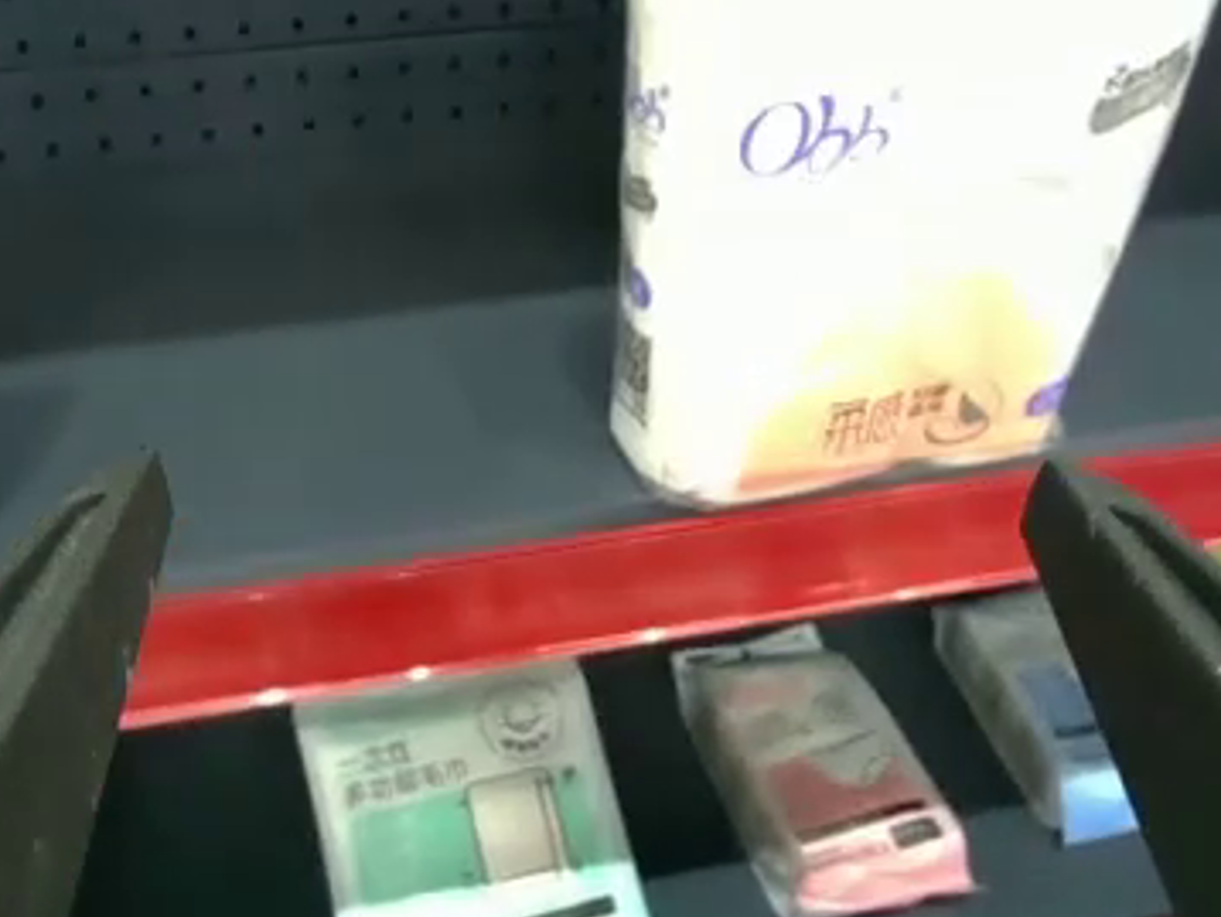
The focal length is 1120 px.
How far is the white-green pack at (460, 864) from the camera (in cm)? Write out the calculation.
Actual size ≈ 16.2 cm
Endpoints: (331, 895), (620, 828)
Size in the image = √((620 − 331)² + (895 − 828)²) = 297 px
Depth = focal length × actual size / size in the image = 1120 × 16.2 / 297 = 61.1 cm
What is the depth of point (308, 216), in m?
0.488
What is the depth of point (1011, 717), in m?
0.731
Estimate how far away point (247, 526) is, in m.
0.349
